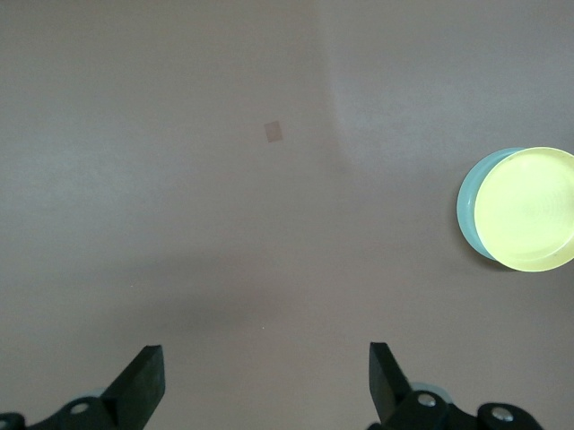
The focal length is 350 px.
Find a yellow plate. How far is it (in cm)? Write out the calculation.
Location: (525, 197)
Edges: (524, 150), (524, 270)
Apparent span = 270 − 150 = 120 px
Real span ≈ 18.4 cm
Distance from the camera = focal length × real span ÷ apparent span = 350 × 18.4 ÷ 120 = 53.7 cm
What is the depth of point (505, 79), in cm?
52.4
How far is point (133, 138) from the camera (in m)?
0.549
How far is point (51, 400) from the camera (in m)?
0.597
